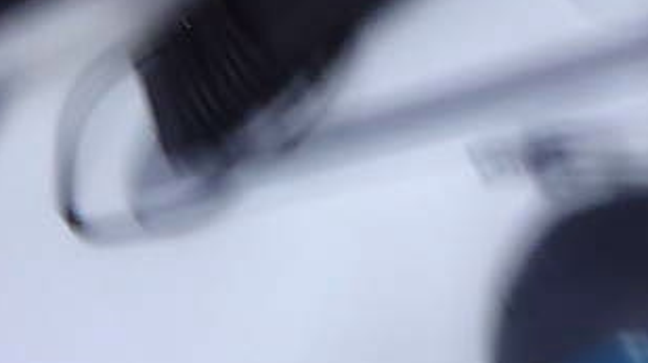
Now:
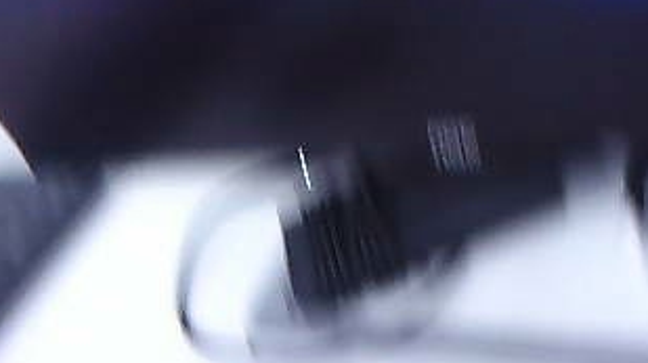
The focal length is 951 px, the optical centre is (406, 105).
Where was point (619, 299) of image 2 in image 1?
[528, 20]
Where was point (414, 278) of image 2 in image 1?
[298, 81]
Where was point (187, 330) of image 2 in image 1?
[75, 224]
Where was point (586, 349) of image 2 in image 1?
[495, 87]
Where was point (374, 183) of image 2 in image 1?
out of view
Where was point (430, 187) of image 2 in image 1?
out of view
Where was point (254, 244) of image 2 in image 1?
[138, 112]
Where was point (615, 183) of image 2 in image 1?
out of view
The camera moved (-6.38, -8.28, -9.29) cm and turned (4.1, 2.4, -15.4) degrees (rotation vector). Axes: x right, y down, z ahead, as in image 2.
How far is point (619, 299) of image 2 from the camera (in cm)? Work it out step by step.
In image 1: (528, 20)
Lens distortion: small
Without the rotation = (528, 20) rotated by (-4.1, -2.4, 15.4) degrees = (497, 118)
Disparity in y = 118 - 299 = -181 px
Pixels from centre = 118 - 105 = 13 px
Depth = (focal length * move down - pixels from centre * move ahead) / disparity = (951 * (-8.28) - 13 * (-9.29)) / (-181) = (-7874.28 - (-120.77)) / (-181) = -7753.51 / (-181) = 42.8 cm
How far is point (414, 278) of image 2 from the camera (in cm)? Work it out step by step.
In image 1: (298, 81)
Lens distortion: small
Without the rotation = (298, 81) rotated by (-4.1, -2.4, 15.4) degrees = (259, 115)
Disparity in y = 115 - 278 = -163 px
Pixels from centre = 115 - 105 = 10 px
Depth = (focal length * move down - pixels from centre * move ahead) / disparity = (951 * (-8.28) - 10 * (-9.29)) / (-163) = (-7874.28 - (-92.9)) / (-163) = -7781.38 / (-163) = 47.7 cm
